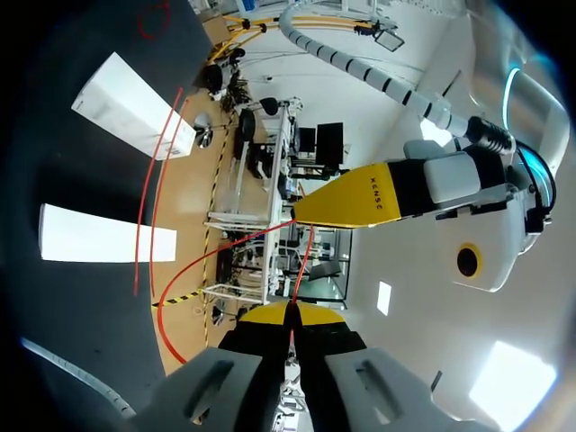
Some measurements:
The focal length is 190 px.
**Question:** Report the depth value at the spot at pixel x=308, y=83. No need to be exact. Write numbers in words.
**Answer:** seven feet

**Question:** Need depth of the spot at pixel x=254, y=68 from the camera. No need to be exact. Write numbers in words.
**Answer:** six feet

**Question:** Any idea how far the spot at pixel x=254, y=68 is from the spot at pixel x=375, y=99? No need to be exact. Write numbers in words.
**Answer:** six feet

**Question:** Estimate the distance that separates the spot at pixel x=417, y=279 and the spot at pixel x=379, y=103. No need to be exact. Write numbers in words.
**Answer:** nine feet

**Question:** If I'm looking through this camera, how far away is the spot at pixel x=417, y=279? No need to be exact. Write numbers in words.
**Answer:** seven feet

**Question:** how far is the spot at pixel x=308, y=83 from the spot at pixel x=389, y=348 in real life
No need to be exact. Write numbers in words.
**Answer:** fifteen feet

**Question:** How far off is the spot at pixel x=372, y=123 from whoever took this picture? No need to be exact. Write numbers in words.
**Answer:** ten feet

**Question:** Compute the depth of the spot at pixel x=375, y=99 in camera coordinates. No need to be exact. Write numbers in words.
**Answer:** eight feet

